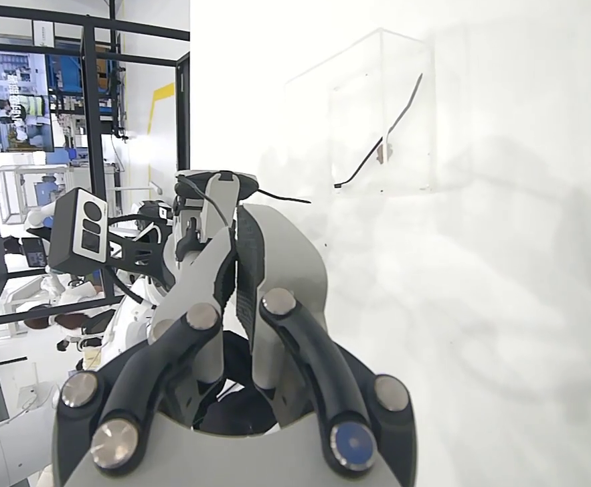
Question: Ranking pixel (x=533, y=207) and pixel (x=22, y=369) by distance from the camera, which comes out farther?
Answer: pixel (x=22, y=369)

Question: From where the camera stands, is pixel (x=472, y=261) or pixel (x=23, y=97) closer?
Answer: pixel (x=472, y=261)

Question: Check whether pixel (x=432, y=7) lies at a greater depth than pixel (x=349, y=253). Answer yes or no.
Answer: no

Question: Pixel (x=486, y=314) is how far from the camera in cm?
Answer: 20.0 cm

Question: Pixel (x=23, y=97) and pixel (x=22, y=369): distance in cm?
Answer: 308.8 cm

